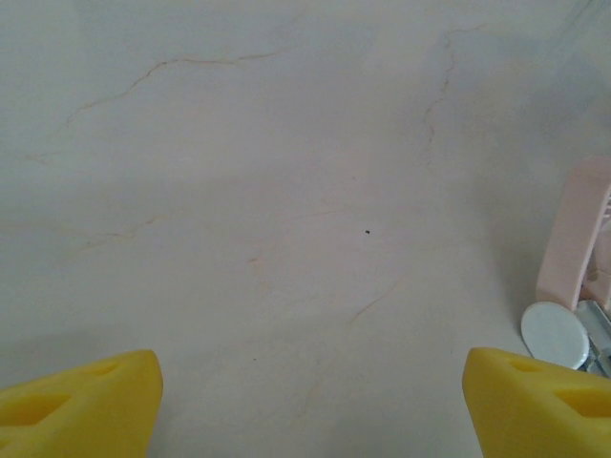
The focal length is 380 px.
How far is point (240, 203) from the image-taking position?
0.161 m

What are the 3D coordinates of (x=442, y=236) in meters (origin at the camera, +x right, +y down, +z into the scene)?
(0.065, 0.004, 0.178)

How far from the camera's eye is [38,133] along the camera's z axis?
0.156 metres

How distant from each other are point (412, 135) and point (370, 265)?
0.322 ft

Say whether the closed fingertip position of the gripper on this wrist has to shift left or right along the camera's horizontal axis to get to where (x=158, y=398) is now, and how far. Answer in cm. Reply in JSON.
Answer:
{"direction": "left", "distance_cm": 3.9}

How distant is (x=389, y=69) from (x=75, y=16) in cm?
19.2

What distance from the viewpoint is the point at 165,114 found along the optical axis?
0.181 metres

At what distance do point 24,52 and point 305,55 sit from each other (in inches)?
5.97

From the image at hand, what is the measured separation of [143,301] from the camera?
0.127 m

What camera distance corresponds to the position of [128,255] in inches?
5.32

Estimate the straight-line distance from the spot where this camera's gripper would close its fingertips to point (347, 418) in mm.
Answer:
41

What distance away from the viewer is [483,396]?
0.276ft

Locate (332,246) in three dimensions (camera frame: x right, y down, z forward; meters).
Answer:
(0.011, 0.008, 0.159)

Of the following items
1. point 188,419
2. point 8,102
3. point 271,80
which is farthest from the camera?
point 271,80

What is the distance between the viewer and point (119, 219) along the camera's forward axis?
142 millimetres

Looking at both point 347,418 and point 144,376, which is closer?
point 144,376

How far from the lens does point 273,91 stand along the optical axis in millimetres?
211

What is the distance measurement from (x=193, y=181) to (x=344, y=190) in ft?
0.227

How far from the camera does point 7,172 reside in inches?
5.61

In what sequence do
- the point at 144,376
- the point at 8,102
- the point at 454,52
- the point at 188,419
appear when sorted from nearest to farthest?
1. the point at 144,376
2. the point at 188,419
3. the point at 8,102
4. the point at 454,52

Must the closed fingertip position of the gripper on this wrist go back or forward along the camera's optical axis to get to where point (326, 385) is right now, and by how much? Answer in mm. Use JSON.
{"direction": "forward", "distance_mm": 32}

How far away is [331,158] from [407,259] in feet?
0.207

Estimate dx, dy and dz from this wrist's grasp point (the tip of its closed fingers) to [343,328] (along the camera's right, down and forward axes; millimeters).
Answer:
(12, 2, 45)

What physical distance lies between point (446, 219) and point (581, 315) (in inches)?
2.66

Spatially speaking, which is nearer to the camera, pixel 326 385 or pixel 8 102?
pixel 326 385

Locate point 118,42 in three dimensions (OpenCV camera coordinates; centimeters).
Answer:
(-10.2, -10.2, 20.3)
